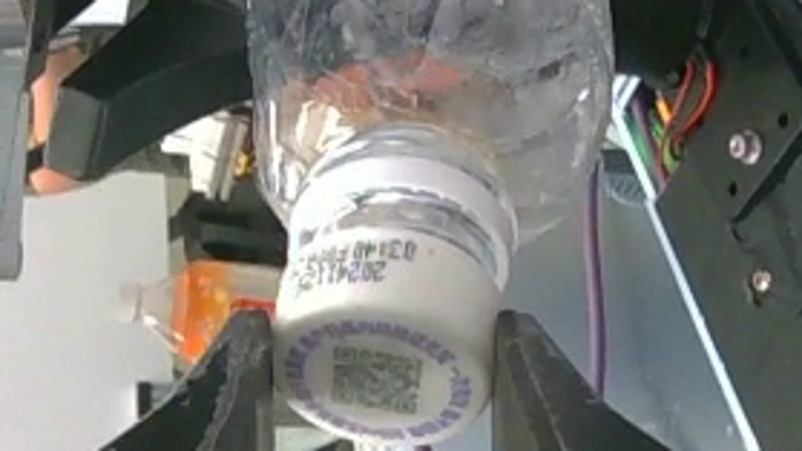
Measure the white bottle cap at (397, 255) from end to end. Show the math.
True size ≈ 3.7 cm
Edges: (369, 437), (413, 156)
Size in pixels = √((413 - 369)² + (437 - 156)²) = 284 px
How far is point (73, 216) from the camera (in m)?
2.680
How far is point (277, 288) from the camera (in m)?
0.862
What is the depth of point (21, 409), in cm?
234.9
